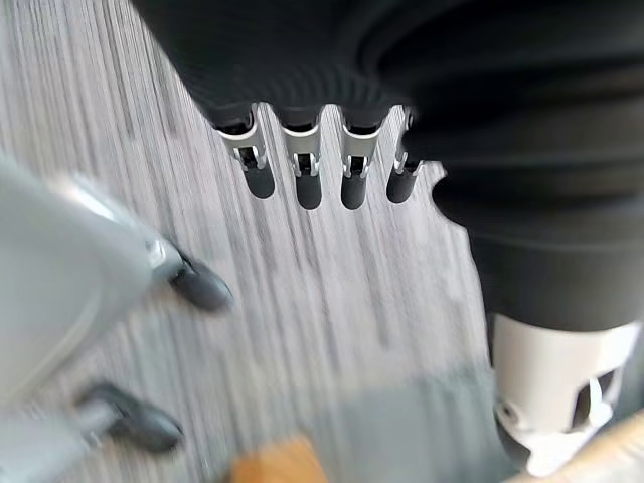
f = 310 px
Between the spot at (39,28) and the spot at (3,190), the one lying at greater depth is the spot at (39,28).
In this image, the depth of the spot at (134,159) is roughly 50.8 centimetres.
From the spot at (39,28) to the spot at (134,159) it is 25.1 centimetres.
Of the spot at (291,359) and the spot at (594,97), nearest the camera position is the spot at (594,97).
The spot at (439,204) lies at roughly 7.2 centimetres from the camera.
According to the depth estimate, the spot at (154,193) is 51.2 centimetres from the camera.
